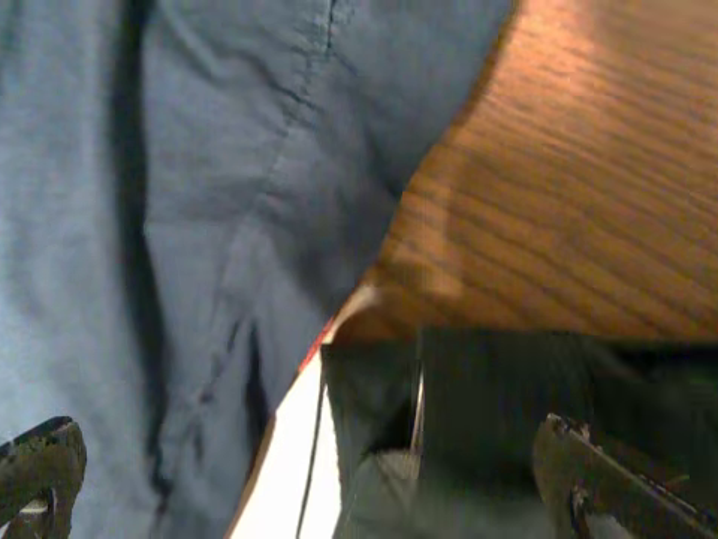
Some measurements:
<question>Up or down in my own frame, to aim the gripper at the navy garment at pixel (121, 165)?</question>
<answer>up</answer>
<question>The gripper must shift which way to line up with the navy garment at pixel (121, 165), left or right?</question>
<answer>left</answer>
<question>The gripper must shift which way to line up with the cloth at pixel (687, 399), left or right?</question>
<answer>right</answer>
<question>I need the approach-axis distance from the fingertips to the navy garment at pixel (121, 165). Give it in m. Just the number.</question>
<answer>0.096</answer>
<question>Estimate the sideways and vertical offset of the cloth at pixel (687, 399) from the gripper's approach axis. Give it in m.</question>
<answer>right: 0.132, then down: 0.041</answer>
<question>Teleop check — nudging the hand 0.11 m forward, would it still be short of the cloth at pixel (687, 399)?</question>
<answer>no</answer>
